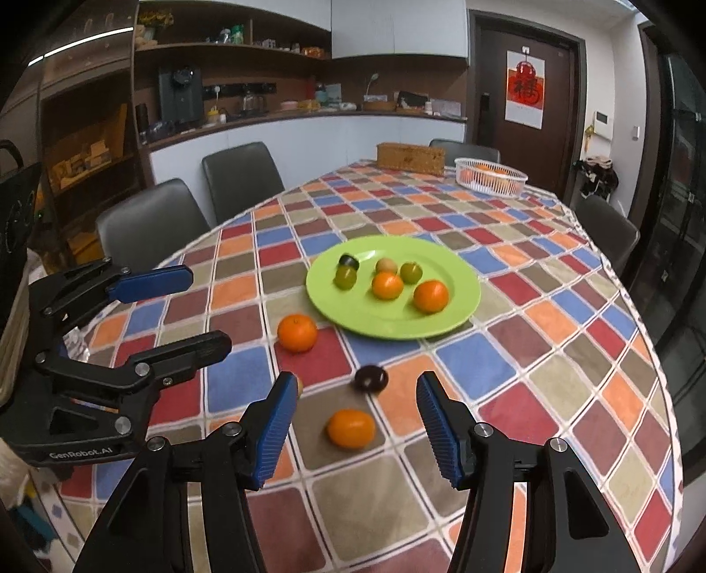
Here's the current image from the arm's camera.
<question>Report the depth value at the large orange @ (298, 332).</question>
<answer>253 millimeters.</answer>
<question>Report the depth value at the light green plate.</question>
<answer>290 millimeters.</answer>
<question>Report the depth value at the woven box.</question>
<answer>877 millimeters.</answer>
<question>Report the depth value at the smaller orange @ (351, 429).</question>
<answer>180 millimeters.</answer>
<question>Report the depth value at the smooth dark plum.</question>
<answer>220 millimeters.</answer>
<question>Report the depth value at the table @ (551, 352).</question>
<answer>254 millimeters.</answer>
<question>Not the length, the width: how wide is the large orange @ (298, 332)?</question>
<answer>41 millimeters.</answer>
